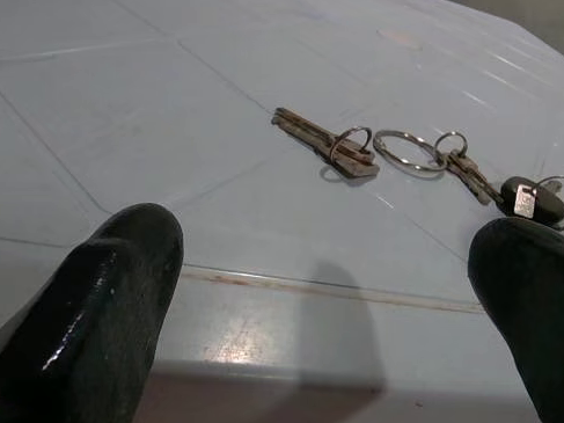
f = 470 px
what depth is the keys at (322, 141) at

22.3 cm

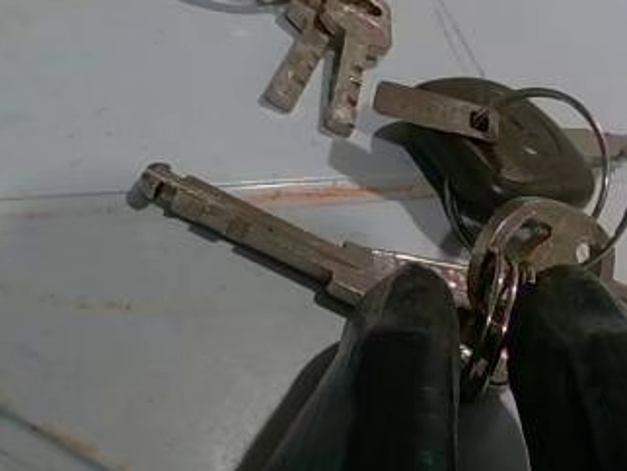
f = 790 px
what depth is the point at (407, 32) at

17.2 cm

